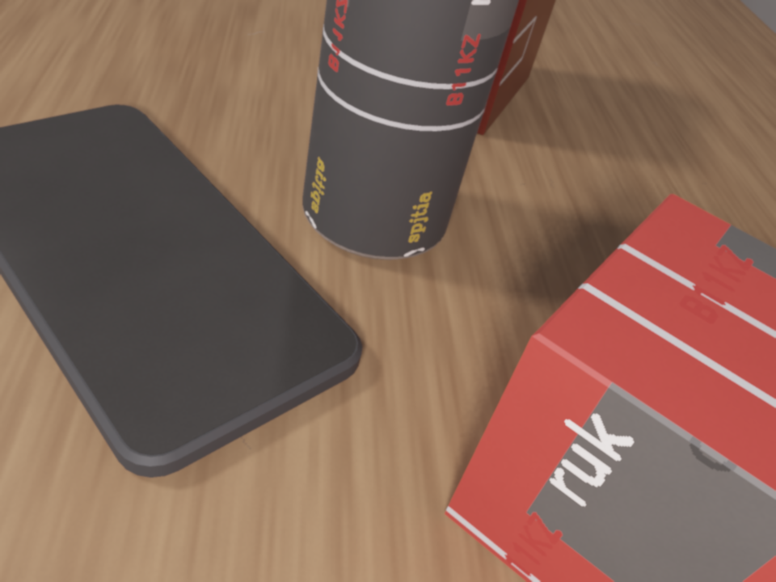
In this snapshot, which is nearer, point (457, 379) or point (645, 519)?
point (645, 519)

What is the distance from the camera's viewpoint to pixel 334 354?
189 mm

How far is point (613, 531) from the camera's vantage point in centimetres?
13.4

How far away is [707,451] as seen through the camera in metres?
0.112

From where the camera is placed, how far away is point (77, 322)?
0.593 feet

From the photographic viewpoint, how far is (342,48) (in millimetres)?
188

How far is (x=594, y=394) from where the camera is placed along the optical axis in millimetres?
121

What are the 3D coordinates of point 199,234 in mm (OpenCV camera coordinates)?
(-59, -18, 214)

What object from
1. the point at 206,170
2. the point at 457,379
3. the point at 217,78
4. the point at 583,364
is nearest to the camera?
the point at 583,364

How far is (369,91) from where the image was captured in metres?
0.189

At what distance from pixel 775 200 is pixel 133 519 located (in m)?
0.300

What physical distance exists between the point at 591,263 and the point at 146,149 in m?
0.166

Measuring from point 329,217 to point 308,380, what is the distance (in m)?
0.064

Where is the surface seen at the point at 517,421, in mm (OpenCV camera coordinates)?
(26, 26, 137)

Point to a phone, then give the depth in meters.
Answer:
(157, 290), 0.194 meters

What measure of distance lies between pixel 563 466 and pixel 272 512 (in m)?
0.070

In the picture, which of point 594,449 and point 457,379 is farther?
point 457,379

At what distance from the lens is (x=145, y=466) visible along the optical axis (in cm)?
15.8
